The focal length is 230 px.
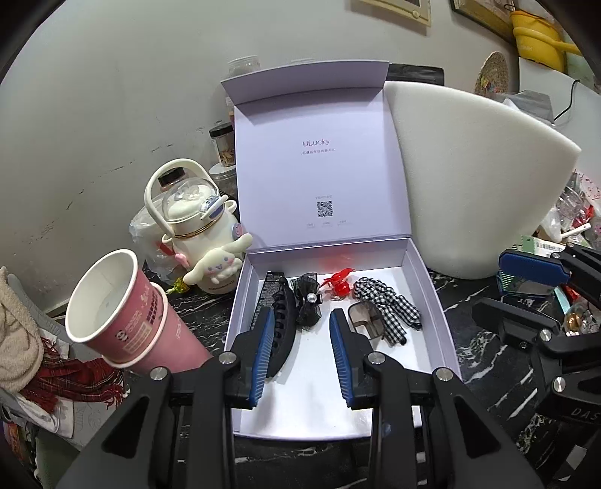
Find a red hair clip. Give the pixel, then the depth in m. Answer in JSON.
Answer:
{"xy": [340, 285], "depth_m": 0.288}

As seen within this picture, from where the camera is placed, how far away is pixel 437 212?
258mm

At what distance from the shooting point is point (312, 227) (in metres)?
0.289

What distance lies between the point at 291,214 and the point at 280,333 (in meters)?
0.146

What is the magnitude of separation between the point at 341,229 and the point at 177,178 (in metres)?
0.345

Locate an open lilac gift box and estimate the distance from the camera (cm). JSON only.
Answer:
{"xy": [432, 297], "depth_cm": 22.0}

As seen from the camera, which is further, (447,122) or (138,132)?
(138,132)

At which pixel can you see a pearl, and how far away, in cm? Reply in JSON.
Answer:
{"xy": [310, 298], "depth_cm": 26.2}

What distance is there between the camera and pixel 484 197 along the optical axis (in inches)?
7.92

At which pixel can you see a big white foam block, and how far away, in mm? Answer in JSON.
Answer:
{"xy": [476, 177], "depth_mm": 194}

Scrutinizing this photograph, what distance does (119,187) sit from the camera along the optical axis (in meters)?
0.400

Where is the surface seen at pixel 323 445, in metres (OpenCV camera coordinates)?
(0.024, 0.191, 0.172)

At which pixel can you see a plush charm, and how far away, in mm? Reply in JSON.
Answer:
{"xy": [220, 265], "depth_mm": 266}

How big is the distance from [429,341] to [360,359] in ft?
0.642

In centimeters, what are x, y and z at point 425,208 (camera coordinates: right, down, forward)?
(16.7, -6.0, 27.0)

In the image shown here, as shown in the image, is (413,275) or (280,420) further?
(413,275)

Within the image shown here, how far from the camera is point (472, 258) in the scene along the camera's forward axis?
0.835 ft

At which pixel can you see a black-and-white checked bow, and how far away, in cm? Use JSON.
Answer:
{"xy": [391, 308], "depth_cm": 24.7}

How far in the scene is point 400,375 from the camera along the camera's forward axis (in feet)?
0.217

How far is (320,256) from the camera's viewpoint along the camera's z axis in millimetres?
302

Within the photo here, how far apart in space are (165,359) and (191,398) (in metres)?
0.117

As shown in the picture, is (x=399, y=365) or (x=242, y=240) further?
(x=242, y=240)

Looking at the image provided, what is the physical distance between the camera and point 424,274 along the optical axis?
24.0 centimetres
